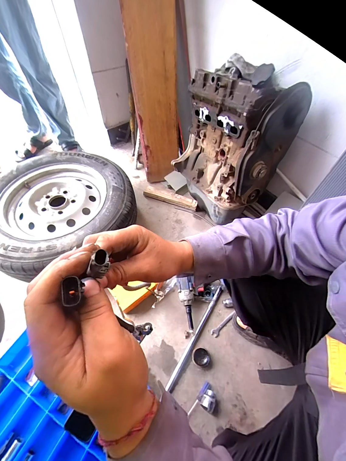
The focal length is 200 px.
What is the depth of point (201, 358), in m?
0.655
